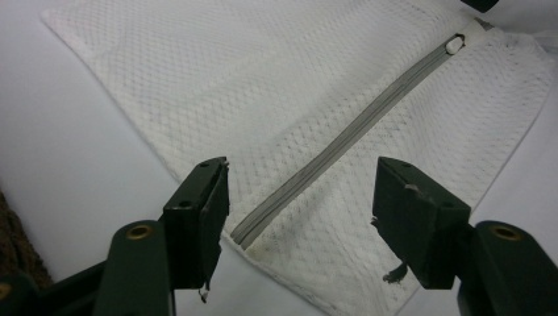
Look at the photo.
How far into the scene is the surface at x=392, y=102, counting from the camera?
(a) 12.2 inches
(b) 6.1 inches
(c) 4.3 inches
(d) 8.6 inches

(d)

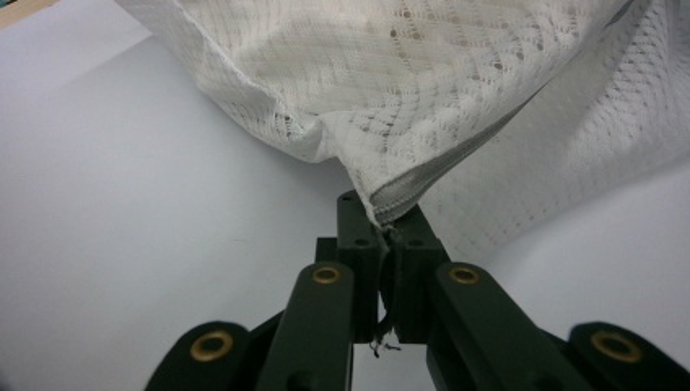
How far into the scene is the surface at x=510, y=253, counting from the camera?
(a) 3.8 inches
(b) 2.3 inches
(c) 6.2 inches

(c)

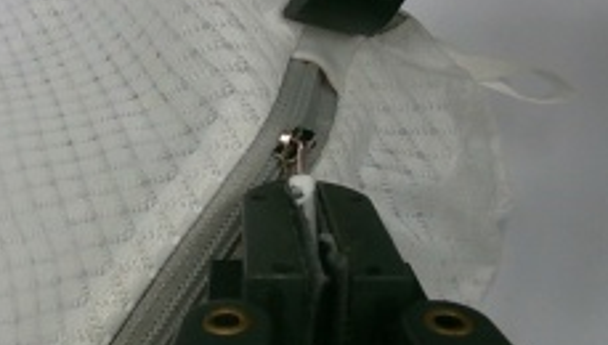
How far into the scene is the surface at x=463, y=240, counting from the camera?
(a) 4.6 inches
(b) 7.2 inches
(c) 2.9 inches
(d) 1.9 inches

(b)

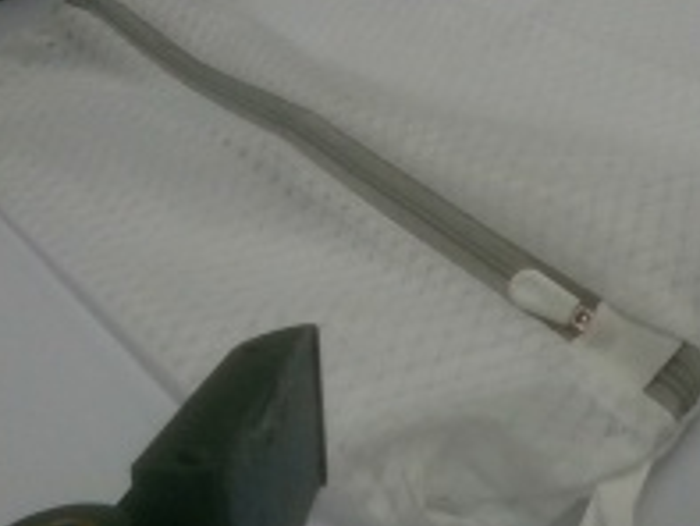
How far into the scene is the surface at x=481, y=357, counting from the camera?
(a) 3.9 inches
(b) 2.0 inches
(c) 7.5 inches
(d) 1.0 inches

(c)

